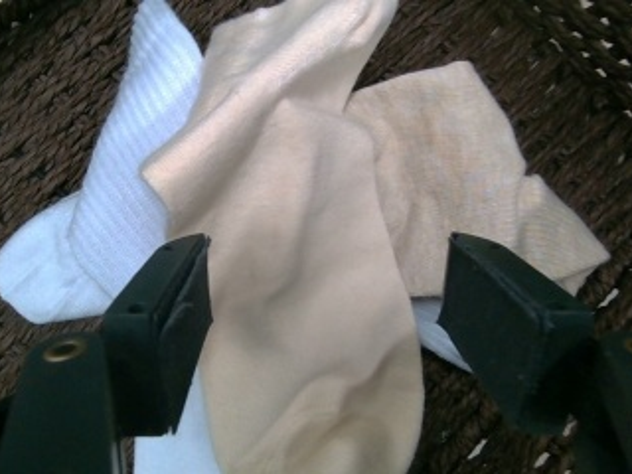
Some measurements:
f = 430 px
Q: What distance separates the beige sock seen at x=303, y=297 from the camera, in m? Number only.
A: 0.137
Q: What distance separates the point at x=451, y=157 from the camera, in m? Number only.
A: 0.157
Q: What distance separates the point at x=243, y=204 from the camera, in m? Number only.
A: 0.124
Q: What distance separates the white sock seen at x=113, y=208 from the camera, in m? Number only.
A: 0.132
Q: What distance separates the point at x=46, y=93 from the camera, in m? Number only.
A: 0.160
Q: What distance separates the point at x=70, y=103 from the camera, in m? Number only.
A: 0.162
